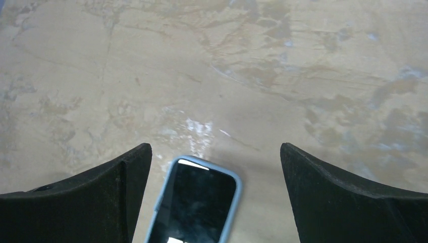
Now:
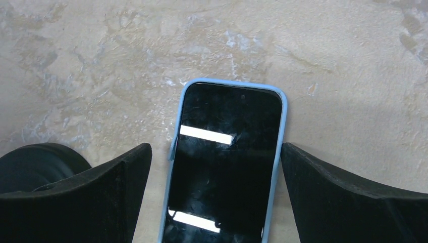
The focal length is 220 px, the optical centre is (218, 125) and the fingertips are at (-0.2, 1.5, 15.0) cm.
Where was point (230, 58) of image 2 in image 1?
[189, 138]
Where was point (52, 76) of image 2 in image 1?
[71, 148]
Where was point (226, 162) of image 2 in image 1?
[192, 221]
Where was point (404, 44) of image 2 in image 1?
[307, 131]
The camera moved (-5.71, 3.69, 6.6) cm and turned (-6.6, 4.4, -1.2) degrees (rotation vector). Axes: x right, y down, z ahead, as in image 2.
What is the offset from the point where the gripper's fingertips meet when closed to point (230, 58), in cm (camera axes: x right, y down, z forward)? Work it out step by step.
In image 1: (189, 138)
Lens distortion: small
Without the rotation = (189, 138) rotated by (6.6, -4.4, 1.2) degrees = (172, 112)
Shift in x = 172 − 230 = -58 px
Pixels from centre = 172 − 218 = -46 px
Depth = (focal length × move right − pixels from centre × move ahead) / shift = (220 × (-5.71) − (-46) × 6.6) / (-58) = (-1256.2 − (-303.6)) / (-58) = -952.6 / (-58) = 16.4 cm
Right of the camera = (x − centre x) × depth / focal length = (230 − 218) × 16.4 / 220 = 0.9 cm
Down from the camera = (y − centre y) × depth / focal length = (58 − 125) × 16.4 / 220 = -5.0 cm
Offset = (right, down, depth) − fingertips = (0.9, -5.0, 16.4) − (-0.2, 1.5, 15.0) = (1.1, -6.5, 1.4) cm
Between the fingers? no
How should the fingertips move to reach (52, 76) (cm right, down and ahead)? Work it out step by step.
In image 1: (71, 148)
Lens distortion: small
Without the rotation = (71, 148) rotated by (6.6, -4.4, 1.2) degrees = (46, 120)
Shift in y = 120 − 76 = 44 px
Pixels from centre = 120 − 125 = -5 px
Depth = (focal length × move down − pixels from centre × move ahead) / shift = (220 × 3.69 − (-5) × 6.6) / 44 = (811.8 − (-33)) / 44 = 844.8 / 44 = 19.2 cm
Right of the camera ≈ -14.7 cm
Down from the camera ≈ -4.3 cm
Offset = (right, down, depth) − fingertips = (-14.7, -4.3, 19.2) − (-0.2, 1.5, 15.0) = (-14.5, -5.8, 4.2) cm
Between the fingers? no
